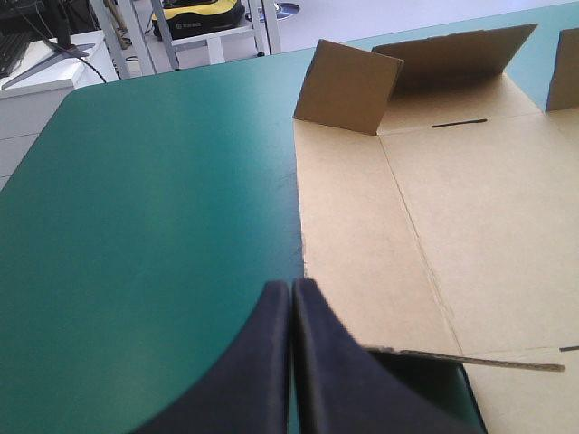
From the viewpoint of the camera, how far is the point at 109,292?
36.9 cm

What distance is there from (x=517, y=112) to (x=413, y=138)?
0.388ft

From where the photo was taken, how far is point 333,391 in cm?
6.8

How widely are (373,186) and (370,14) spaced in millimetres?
2491

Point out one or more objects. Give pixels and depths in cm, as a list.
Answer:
- box (470, 208): 38.4 cm

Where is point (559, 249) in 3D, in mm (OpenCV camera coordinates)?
(204, 41, 338)

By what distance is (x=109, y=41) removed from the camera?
1.434 meters

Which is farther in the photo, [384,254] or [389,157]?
[389,157]

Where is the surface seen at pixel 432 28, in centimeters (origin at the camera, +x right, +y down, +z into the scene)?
(23.1, -26.3, 71.0)

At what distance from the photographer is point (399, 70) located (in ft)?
1.389

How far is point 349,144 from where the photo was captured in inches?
17.86

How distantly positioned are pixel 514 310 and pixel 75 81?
4.088ft

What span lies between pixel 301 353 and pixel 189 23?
107.03 inches

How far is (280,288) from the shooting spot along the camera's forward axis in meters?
0.108

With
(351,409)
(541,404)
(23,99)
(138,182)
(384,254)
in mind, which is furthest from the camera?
(23,99)

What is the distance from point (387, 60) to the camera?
0.417m

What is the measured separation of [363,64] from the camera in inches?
16.54

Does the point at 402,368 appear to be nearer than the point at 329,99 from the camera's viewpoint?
Yes
